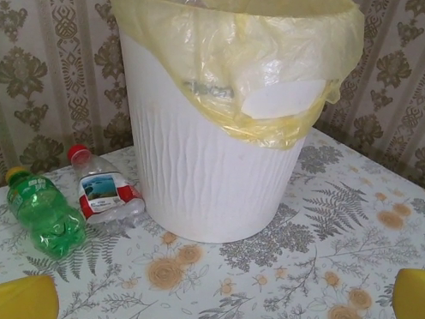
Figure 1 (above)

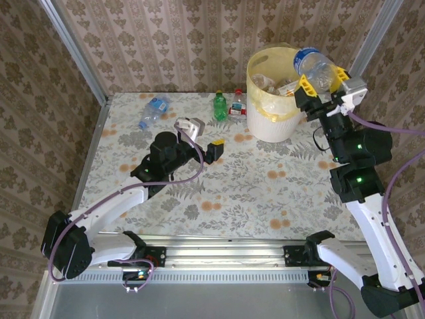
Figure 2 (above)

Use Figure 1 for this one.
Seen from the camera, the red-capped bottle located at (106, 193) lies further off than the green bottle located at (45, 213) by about seven centimetres.
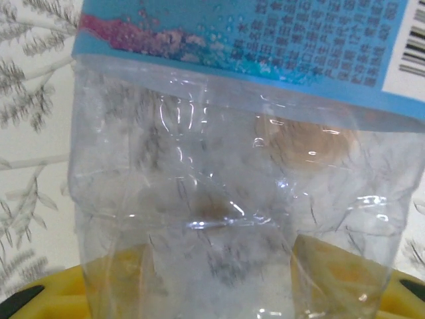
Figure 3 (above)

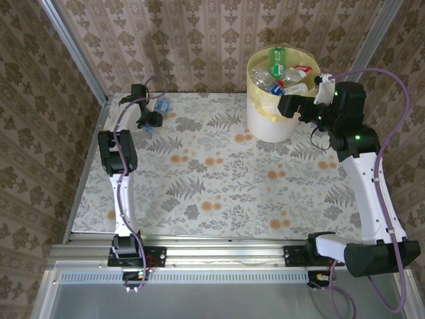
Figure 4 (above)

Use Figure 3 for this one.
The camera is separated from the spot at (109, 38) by nine centimetres.
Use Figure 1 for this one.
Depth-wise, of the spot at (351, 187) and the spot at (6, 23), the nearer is the spot at (6, 23).
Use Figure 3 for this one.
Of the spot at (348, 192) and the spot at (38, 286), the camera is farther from the spot at (348, 192).
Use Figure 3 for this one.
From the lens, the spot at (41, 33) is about ten centimetres away.
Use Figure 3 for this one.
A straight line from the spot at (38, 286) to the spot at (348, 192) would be eleven centimetres long.
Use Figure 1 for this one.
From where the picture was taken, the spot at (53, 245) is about thirty-nine centimetres away.
